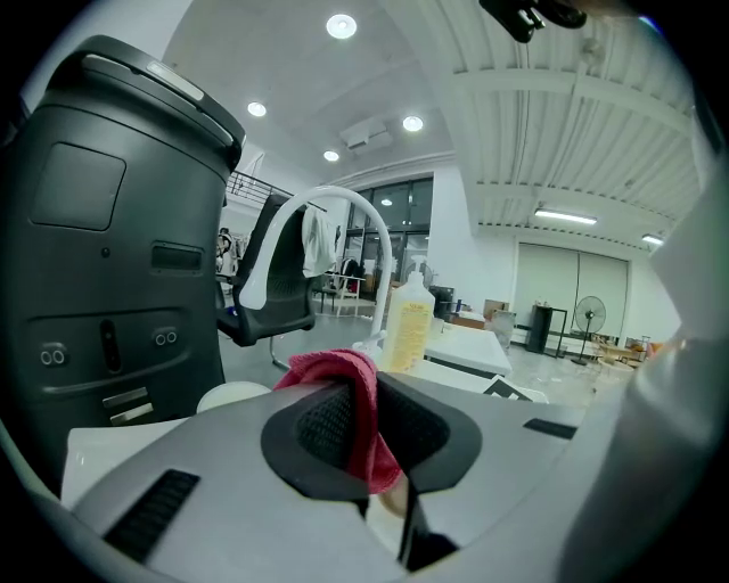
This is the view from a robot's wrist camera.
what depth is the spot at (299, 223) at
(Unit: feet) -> Approx. 2.2 feet.
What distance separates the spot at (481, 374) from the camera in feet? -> Approx. 1.8 feet.
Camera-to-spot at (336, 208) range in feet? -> Approx. 21.2 feet.
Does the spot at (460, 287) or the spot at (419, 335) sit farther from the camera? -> The spot at (460, 287).
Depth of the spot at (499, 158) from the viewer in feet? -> Approx. 5.6 feet.
